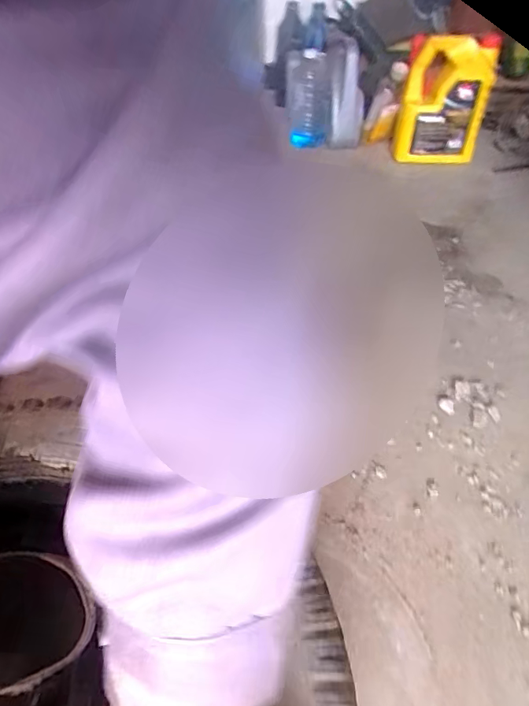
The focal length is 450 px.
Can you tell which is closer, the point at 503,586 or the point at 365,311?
the point at 503,586

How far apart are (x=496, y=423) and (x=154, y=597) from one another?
0.59 metres

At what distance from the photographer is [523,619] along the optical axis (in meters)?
0.45

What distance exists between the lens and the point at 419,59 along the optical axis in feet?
3.96

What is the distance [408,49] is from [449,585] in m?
1.39

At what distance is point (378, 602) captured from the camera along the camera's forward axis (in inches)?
18.46

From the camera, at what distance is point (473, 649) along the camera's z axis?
43.5cm

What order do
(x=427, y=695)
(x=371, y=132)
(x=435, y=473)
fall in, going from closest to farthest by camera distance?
(x=427, y=695)
(x=435, y=473)
(x=371, y=132)

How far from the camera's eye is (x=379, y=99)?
1285mm

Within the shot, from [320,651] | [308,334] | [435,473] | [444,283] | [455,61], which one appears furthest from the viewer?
[455,61]

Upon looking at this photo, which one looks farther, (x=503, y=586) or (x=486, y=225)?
(x=486, y=225)

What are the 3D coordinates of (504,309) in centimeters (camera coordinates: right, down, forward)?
(43.9, -8.0, 82.4)

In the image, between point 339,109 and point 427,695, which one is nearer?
point 427,695

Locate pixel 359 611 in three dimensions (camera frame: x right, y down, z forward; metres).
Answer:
(0.098, 0.265, 0.463)

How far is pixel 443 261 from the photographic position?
0.93m

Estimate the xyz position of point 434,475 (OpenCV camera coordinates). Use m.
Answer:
(0.216, 0.156, 0.573)

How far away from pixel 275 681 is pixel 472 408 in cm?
54.0

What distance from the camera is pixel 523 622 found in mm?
452

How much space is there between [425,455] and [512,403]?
177mm

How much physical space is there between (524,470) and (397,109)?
3.671 ft

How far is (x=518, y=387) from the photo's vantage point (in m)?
0.69

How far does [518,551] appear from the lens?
0.50 meters

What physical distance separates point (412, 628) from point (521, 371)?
17.54 inches
